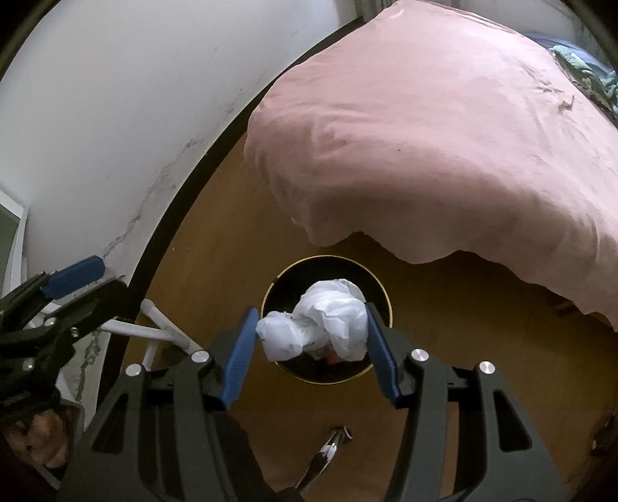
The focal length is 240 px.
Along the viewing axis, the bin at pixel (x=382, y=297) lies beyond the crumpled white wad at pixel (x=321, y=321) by 30.6 cm.
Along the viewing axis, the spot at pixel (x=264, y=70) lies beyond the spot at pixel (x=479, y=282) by 41.0 cm.
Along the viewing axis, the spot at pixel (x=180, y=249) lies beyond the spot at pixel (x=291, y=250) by 11.7 cm.
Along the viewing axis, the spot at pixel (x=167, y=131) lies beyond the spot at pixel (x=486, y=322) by 17.8 cm.
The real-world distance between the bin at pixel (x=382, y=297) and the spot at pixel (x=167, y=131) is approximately 92.6 cm.
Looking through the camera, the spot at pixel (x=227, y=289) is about 75.0 cm away.
